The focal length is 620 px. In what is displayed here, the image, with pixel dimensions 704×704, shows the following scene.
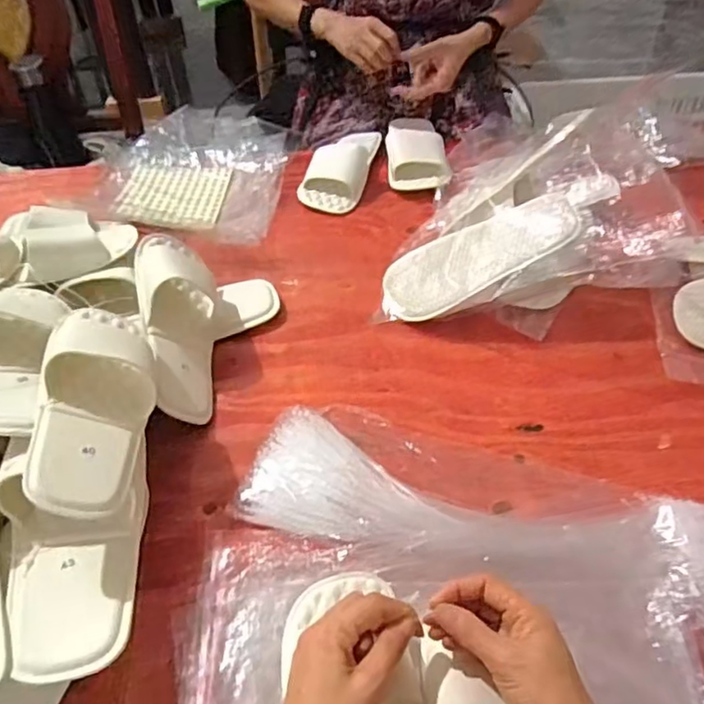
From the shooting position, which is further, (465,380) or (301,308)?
(301,308)

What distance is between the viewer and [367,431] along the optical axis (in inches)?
25.40

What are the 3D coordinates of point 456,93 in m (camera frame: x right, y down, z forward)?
(0.184, -0.454, 1.094)

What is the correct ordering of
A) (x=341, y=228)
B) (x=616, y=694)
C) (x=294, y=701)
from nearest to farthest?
(x=294, y=701), (x=616, y=694), (x=341, y=228)

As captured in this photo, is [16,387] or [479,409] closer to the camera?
[16,387]

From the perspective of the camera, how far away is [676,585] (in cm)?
50.5

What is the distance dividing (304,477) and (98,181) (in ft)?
2.176

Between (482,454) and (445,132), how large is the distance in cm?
70.1

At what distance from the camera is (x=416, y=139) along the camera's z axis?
0.966 m

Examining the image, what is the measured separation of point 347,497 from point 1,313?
1.190ft

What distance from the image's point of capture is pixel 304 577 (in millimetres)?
532

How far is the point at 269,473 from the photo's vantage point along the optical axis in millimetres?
595

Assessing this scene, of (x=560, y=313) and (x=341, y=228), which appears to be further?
(x=341, y=228)

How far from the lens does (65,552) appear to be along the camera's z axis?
1.624ft

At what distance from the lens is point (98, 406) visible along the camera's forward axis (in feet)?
1.760

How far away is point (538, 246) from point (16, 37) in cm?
104.9

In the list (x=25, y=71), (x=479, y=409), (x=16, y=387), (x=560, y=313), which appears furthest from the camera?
(x=25, y=71)

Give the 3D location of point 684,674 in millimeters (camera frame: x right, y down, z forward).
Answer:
(250, 243, 468)

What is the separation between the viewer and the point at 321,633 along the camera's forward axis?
416 millimetres

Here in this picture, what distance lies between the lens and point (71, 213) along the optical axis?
0.792 meters

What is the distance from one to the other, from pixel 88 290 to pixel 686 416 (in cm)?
67.4

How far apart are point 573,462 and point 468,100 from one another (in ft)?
2.419

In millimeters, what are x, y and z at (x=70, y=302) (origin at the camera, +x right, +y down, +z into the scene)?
(-303, -53, 671)
